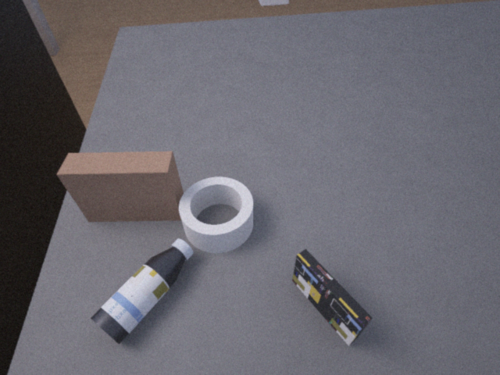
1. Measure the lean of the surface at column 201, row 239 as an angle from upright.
approx. 0 deg
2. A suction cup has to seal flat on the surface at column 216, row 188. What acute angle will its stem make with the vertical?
approx. 89 deg
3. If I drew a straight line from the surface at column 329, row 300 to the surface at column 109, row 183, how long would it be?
approx. 32 centimeters
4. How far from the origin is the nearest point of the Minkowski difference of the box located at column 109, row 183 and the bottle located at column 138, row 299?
approx. 5 centimeters
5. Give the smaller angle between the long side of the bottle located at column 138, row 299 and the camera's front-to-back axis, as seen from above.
approx. 36 deg
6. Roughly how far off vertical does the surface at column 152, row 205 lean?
approx. 0 deg
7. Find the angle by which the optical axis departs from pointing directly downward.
approx. 42 deg
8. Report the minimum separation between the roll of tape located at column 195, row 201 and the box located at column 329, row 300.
approx. 9 centimeters
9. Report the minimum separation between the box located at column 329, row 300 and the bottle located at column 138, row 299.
approx. 14 centimeters
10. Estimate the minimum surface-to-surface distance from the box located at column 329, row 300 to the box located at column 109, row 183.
approx. 19 centimeters
